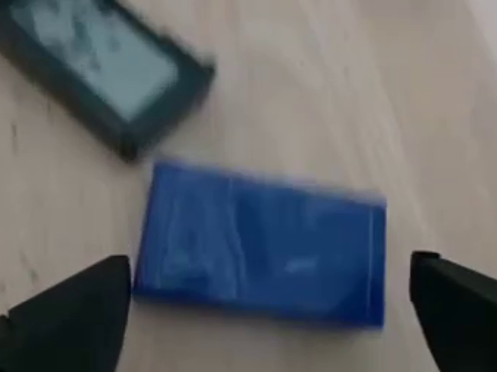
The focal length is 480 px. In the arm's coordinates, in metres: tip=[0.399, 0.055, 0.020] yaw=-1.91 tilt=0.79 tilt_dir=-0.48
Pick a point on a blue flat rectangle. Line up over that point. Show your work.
Blue flat rectangle: at (259, 243)
Where the gripper would land: (263, 279)
Error right in the image: about -0.001 m
Error up in the image: about 0.009 m
Image right, in the arm's axes = (cos(yaw), sin(yaw)) = (cos(-1.91), sin(-1.91)) = (-0.333, -0.943)
Image up, in the arm's axes = (-sin(yaw), cos(yaw)) = (0.943, -0.333)
Move = error right * image right + error up * image up = -0.001 * (-0.333, -0.943) + 0.009 * (0.943, -0.333) = (0.009, -0.002) m
Goal = tip + move = (0.399, 0.055) + (0.009, -0.002) = (0.408, 0.053) m
Length of the move = sqrt(0.009^2 + (-0.002)^2) = 0.009 m
Lined up before moving (within 0.02 m)? 0.009 < 0.02, so yes
